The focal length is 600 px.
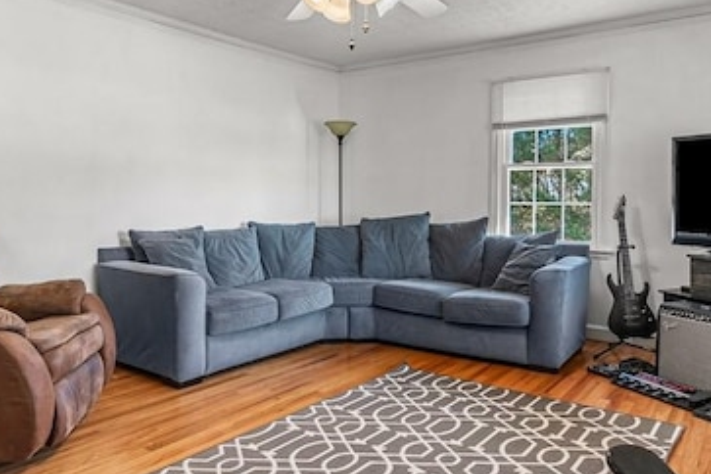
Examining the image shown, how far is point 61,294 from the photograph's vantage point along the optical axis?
9.68ft

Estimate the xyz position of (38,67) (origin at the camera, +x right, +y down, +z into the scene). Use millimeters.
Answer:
(-1993, -1063, 3569)

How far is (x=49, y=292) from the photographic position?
9.70 ft

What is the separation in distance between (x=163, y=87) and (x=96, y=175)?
2.87 ft

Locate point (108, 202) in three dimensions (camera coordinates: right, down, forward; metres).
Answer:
(-1.72, -0.24, 4.03)

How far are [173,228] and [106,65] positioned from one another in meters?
1.27

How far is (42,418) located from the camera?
2337 millimetres

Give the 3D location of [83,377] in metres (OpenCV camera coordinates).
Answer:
(-1.27, 0.65, 2.74)

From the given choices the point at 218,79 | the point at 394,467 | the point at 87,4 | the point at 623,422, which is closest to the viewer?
the point at 394,467

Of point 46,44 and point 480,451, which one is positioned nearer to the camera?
point 480,451

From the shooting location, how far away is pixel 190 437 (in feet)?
9.11

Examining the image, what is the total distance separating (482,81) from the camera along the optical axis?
5157 mm

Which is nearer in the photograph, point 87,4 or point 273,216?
point 87,4

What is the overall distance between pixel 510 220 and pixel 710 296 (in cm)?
176

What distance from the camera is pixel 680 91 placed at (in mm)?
4274

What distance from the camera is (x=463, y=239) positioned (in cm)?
486

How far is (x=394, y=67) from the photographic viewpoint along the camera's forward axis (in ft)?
18.5

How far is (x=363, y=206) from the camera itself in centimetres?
594

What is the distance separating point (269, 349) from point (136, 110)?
1.94 meters

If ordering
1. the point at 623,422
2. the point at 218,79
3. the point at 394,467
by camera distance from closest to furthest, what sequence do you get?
the point at 394,467 → the point at 623,422 → the point at 218,79

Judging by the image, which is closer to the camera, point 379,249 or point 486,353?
point 486,353

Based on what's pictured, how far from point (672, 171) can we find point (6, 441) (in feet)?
13.6

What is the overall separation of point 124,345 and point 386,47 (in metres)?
3.26
